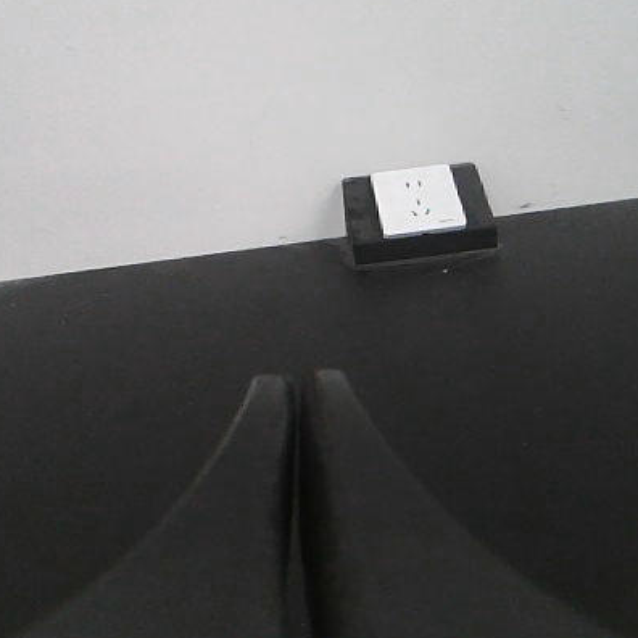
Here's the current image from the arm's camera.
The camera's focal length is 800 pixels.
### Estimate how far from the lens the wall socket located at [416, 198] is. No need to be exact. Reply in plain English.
Somewhere near 33 inches.

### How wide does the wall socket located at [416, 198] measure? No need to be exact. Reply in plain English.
Probably around 3 inches.

